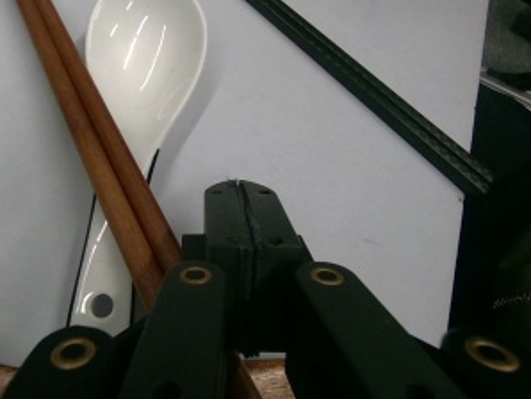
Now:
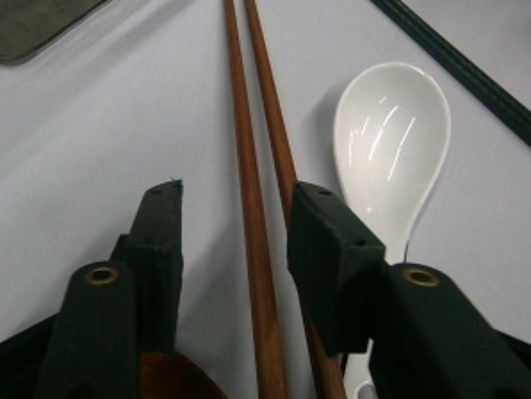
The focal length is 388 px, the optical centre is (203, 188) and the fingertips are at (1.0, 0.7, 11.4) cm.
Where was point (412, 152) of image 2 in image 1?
[167, 62]
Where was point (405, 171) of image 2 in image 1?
[159, 82]
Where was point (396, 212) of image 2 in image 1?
[150, 120]
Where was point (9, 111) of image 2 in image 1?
out of view
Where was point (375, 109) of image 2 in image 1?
[129, 18]
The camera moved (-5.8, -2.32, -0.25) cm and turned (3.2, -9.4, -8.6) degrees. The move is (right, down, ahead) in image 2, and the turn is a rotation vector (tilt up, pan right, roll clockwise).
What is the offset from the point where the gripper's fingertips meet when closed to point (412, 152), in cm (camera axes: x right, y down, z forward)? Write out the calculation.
In image 1: (167, 62)
Lens distortion: small
Without the rotation = (167, 62) rotated by (-3.2, 9.4, 8.6) degrees = (248, 86)
Parallax in x = 248 − 412 = -164 px
Pixels from centre = 248 − 203 = 45 px
Depth = (focal length × move right − pixels from centre × move ahead) ÷ parallax = (388 × (-5.8) − 45 × (-0.25)) ÷ (-164) = (-2250.4 − (-11.25)) ÷ (-164) = -2239.15 ÷ (-164) = 13.7 cm
Right of the camera = (x − centre x) × depth ÷ focal length = (412 − 203) × 13.7 ÷ 388 = 7.4 cm
Down from the camera = (y − centre y) × depth ÷ focal length = (152 − 188) × 13.7 ÷ 388 = -1.3 cm
Offset = (right, down, depth) − fingertips = (7.4, -1.3, 13.7) − (1.0, 0.7, 11.4) = (6.4, -2.0, 2.3) cm
If I closed now, would that point be between the fingertips? no
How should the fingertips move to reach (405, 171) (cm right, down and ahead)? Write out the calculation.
In image 1: (159, 82)
Lens distortion: small
Without the rotation = (159, 82) rotated by (-3.2, 9.4, 8.6) degrees = (237, 105)
Parallax in x = 237 − 405 = -168 px
Pixels from centre = 237 − 203 = 34 px
Depth = (focal length × move right − pixels from centre × move ahead) ÷ parallax = (388 × (-5.8) − 34 × (-0.25)) ÷ (-168) = (-2250.4 − (-8.5)) ÷ (-168) = -2241.9 ÷ (-168) = 13.3 cm
Right of the camera = (x − centre x) × depth ÷ focal length = (405 − 203) × 13.3 ÷ 388 = 6.9 cm
Down from the camera = (y − centre y) × depth ÷ focal length = (171 − 188) × 13.3 ÷ 388 = -0.6 cm
Offset = (right, down, depth) − fingertips = (6.9, -0.6, 13.3) − (1.0, 0.7, 11.4) = (5.9, -1.3, 1.9) cm
If I closed now, would that point be between the fingertips? no
